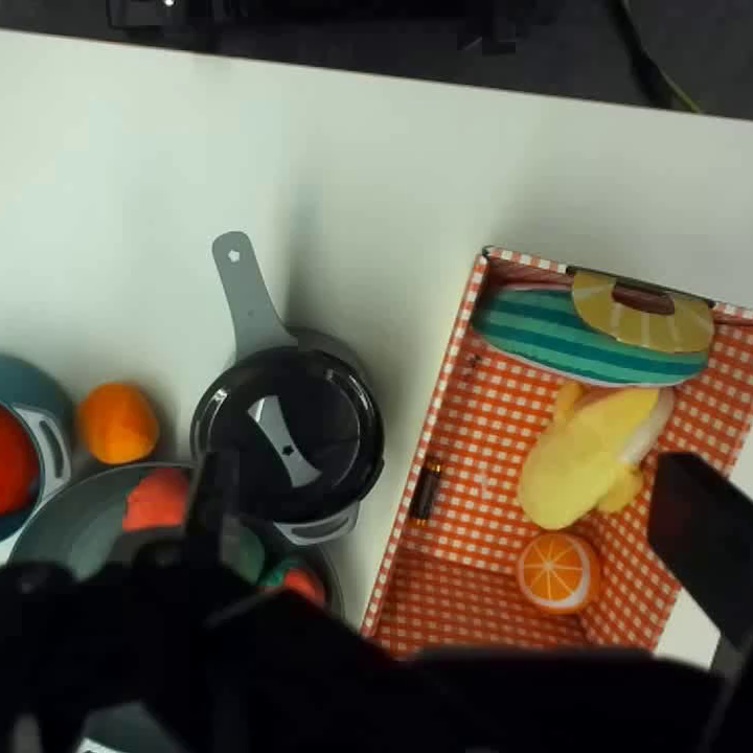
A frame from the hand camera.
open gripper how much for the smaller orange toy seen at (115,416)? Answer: 4.8 cm.
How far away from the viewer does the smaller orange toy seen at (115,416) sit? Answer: 50.9 cm.
